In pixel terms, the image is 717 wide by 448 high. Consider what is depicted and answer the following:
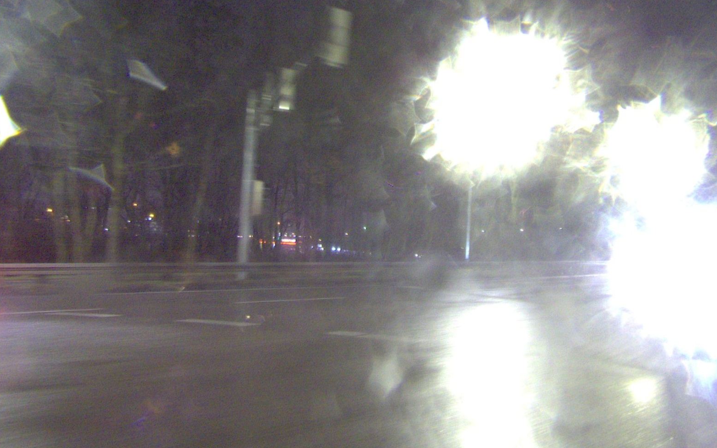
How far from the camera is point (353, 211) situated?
27.6 meters

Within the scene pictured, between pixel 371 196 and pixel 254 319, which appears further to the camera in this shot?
pixel 371 196

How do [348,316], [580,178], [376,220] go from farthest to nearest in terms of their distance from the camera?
[580,178]
[376,220]
[348,316]

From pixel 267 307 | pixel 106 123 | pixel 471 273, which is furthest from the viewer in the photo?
pixel 471 273

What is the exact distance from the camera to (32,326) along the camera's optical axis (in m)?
6.96

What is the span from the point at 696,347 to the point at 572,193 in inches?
1180

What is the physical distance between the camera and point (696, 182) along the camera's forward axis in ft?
21.0

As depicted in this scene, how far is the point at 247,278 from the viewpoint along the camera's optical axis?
1470 cm

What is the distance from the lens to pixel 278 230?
137 feet

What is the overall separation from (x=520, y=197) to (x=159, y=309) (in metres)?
30.4

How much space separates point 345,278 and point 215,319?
9115 millimetres

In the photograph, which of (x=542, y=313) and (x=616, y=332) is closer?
(x=616, y=332)

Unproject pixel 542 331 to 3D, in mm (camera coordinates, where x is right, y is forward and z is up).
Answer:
(3084, 7726, -1744)

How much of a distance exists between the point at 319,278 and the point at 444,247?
11752 millimetres

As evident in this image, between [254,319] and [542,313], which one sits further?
[542,313]

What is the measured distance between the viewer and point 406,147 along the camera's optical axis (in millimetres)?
18779

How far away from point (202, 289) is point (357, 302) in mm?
5829

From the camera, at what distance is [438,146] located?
70.2 feet

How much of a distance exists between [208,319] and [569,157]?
28.6 meters

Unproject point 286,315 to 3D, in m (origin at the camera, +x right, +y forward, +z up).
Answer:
(-1.35, 8.38, -1.65)

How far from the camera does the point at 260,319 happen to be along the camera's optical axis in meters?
8.07

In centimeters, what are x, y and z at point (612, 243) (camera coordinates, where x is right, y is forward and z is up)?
(377, 695, -29)

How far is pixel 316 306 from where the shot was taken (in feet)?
31.8
